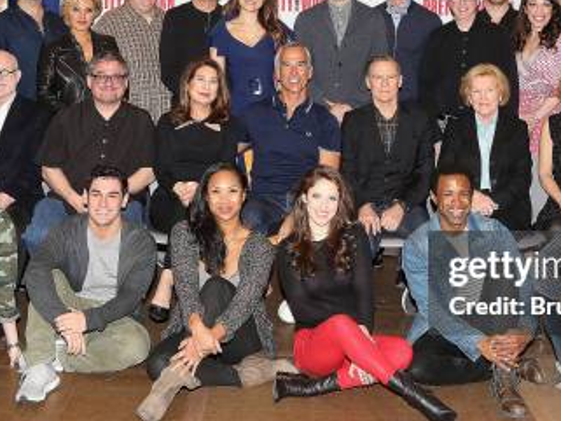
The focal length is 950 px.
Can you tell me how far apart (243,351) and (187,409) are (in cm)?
43

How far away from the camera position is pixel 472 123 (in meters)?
4.95

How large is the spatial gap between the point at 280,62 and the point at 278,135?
0.40 metres

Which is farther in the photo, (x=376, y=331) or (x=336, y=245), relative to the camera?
(x=376, y=331)

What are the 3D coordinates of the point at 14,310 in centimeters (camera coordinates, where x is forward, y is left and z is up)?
(419, 115, -43)

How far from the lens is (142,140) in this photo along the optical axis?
5.00 m

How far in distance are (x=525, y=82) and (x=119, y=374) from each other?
9.12ft

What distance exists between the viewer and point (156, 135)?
500 cm

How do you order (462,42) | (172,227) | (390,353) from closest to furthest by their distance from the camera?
(390,353) → (172,227) → (462,42)

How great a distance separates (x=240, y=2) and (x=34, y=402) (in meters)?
2.59

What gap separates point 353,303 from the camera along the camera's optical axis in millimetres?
4052

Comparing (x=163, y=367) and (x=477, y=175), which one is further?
(x=477, y=175)

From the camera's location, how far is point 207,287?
4086 mm

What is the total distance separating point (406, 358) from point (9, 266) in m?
1.75

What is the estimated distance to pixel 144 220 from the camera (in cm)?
512

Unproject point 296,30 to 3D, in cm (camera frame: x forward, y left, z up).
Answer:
(569, -10, 109)

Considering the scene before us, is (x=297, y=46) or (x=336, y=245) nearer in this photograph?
(x=336, y=245)

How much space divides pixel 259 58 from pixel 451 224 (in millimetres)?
1700

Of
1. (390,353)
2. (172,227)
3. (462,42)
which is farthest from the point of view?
(462,42)

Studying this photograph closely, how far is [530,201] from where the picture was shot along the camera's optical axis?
499 centimetres

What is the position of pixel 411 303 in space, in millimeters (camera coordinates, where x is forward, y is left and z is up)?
(5132, -711, -502)

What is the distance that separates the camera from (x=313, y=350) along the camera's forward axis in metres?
3.87

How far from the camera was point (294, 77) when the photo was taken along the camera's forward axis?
5.02 metres
